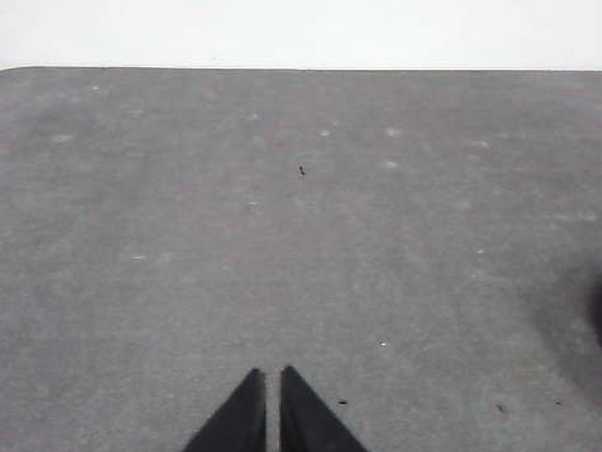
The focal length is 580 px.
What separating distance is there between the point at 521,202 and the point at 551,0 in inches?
14.36

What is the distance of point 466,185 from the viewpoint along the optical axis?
0.468 metres

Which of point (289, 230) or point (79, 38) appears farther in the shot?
point (79, 38)

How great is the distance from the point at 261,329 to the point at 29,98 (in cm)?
41.9

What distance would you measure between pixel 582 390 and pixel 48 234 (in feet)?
1.057

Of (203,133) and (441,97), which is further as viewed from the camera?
(441,97)

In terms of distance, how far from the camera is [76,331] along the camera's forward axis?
30.2cm

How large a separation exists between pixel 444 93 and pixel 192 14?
29.3cm

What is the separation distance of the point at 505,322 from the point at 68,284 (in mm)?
248

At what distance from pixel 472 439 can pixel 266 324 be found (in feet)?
0.382

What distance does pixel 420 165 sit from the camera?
0.495m

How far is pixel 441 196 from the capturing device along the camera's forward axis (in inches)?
17.69

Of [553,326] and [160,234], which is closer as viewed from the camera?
[553,326]

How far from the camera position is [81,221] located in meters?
0.394

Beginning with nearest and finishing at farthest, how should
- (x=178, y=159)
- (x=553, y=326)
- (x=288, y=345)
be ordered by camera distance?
(x=288, y=345) → (x=553, y=326) → (x=178, y=159)

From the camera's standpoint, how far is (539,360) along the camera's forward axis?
0.302 meters

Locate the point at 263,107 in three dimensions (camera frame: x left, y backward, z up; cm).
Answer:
(3.8, -59.7, 12.0)

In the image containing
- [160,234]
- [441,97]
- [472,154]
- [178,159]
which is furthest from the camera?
[441,97]

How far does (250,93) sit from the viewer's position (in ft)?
2.068

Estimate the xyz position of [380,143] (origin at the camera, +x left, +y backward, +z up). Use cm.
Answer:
(-7.1, -53.2, 7.3)

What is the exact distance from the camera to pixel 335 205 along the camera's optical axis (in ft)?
1.409

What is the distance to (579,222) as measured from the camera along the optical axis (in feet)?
1.398

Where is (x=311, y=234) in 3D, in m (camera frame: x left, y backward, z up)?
(-0.007, -0.394, -0.006)
